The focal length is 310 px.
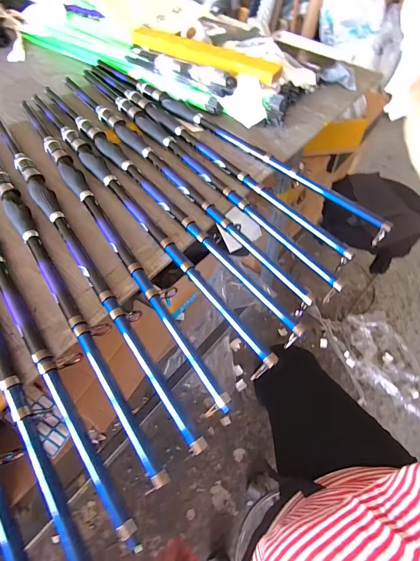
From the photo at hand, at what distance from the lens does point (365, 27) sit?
1.865 meters

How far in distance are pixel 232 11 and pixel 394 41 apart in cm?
110.4

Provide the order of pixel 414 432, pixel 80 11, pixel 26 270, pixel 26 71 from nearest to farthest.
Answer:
1. pixel 26 270
2. pixel 26 71
3. pixel 80 11
4. pixel 414 432

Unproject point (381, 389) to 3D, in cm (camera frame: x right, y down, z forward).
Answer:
(59.2, 37.6, 108.4)

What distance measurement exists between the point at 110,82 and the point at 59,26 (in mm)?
341

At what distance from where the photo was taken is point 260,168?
54.3 centimetres

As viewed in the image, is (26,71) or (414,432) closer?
(26,71)

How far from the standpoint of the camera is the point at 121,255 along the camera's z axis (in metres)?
0.432

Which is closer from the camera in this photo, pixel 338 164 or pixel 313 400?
pixel 313 400

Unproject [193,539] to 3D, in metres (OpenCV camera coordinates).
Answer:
(-0.048, 0.737, 0.894)

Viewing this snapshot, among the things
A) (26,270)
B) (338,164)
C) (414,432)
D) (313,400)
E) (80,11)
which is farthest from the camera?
(338,164)

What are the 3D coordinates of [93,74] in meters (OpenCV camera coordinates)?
(-0.262, -0.461, 0.702)

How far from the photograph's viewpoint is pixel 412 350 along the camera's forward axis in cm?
117.0

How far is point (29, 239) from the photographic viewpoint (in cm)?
45.3

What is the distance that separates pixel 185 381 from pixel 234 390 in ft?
0.587

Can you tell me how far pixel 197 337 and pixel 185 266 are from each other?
72.0 centimetres

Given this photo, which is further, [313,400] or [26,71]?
[26,71]

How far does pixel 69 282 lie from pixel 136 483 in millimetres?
836

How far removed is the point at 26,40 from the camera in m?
0.847

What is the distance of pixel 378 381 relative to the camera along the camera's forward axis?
109.2 centimetres

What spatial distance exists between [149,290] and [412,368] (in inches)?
44.57

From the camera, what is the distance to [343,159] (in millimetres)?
1251

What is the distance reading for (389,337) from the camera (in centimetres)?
119.4
